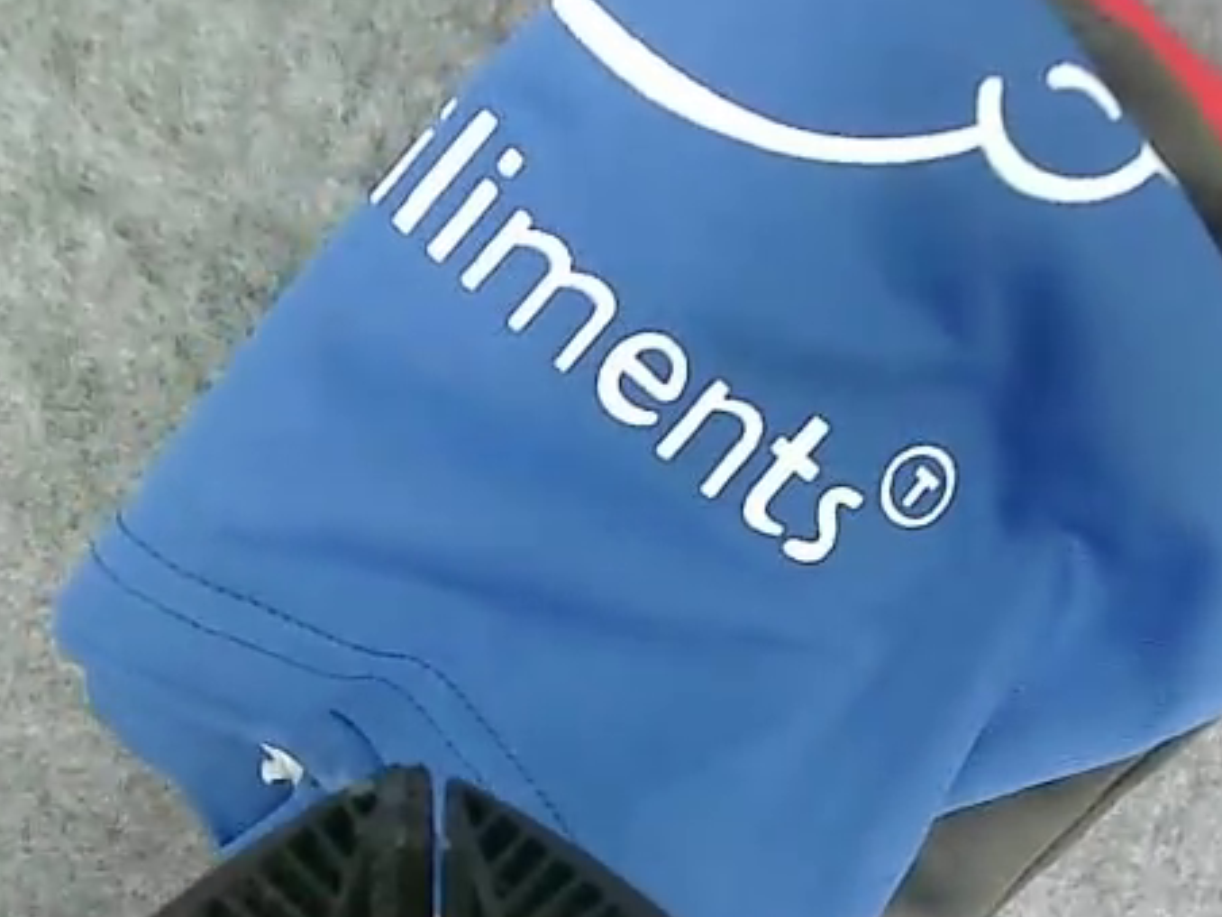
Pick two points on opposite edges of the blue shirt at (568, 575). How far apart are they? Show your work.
True span ~ 17.6 cm
Opposite edges: (209, 820), (1164, 170)
Span in pixels = sqrt((1164 - 209)**2 + (820 - 170)**2) = 1155 px
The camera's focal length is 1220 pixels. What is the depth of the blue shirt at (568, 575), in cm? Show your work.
Depth = focal length * true span / span in pixels = 1220 * 17.6 / 1155 = 18.6 cm
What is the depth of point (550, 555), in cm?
18.4
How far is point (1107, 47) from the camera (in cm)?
17.7
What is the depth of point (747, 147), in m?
0.164
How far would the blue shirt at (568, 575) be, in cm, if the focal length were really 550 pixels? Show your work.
Depth = focal length * true span / span in pixels = 550 * 17.6 / 1155 = 8.4 cm
